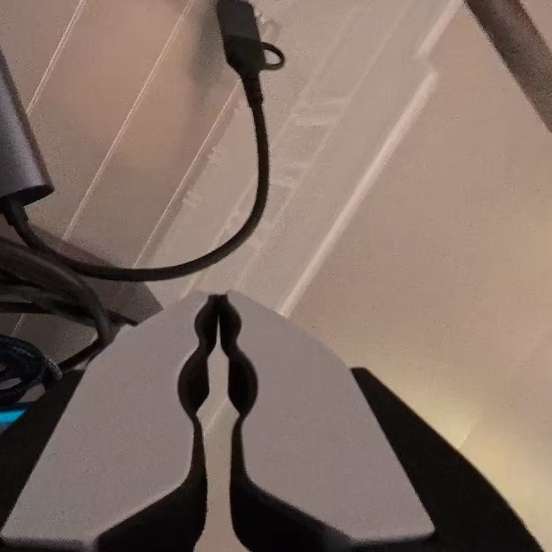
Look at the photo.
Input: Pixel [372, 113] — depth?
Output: Approx. 0.153 m.
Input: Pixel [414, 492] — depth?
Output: Approx. 0.071 m.
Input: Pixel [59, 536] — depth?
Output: Approx. 0.057 m.
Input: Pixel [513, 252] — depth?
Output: Approx. 0.330 m.
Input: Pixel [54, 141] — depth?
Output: Approx. 0.185 m.
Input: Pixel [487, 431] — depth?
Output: Approx. 0.431 m.
